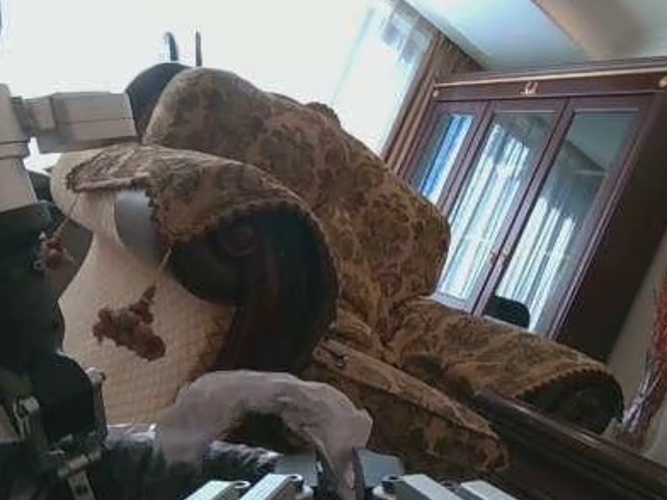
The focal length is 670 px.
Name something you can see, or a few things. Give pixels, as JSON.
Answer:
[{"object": "tall dark glass-fronted cabinet", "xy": [567, 193]}]

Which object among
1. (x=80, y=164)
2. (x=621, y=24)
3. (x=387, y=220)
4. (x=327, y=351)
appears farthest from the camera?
(x=621, y=24)

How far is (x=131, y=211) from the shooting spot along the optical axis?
3.405 ft

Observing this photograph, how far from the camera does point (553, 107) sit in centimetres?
335.3

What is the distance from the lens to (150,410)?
103.7 cm

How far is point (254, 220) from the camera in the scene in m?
1.00

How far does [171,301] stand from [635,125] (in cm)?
247.3

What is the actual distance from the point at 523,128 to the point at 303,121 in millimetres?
2013

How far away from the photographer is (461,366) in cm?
156.8

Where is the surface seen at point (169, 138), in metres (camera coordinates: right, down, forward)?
(-0.375, -0.252, 1.532)

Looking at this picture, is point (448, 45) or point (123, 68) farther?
point (448, 45)

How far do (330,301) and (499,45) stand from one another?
328.9 cm

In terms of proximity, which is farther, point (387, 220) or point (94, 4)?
point (94, 4)

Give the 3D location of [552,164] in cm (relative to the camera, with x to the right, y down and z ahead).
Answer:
(102.5, -39.8, 323.6)

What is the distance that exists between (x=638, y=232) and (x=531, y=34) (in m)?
1.31

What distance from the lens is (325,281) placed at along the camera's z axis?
1061 mm

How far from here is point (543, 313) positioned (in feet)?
9.51

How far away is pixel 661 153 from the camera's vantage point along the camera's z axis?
2954mm
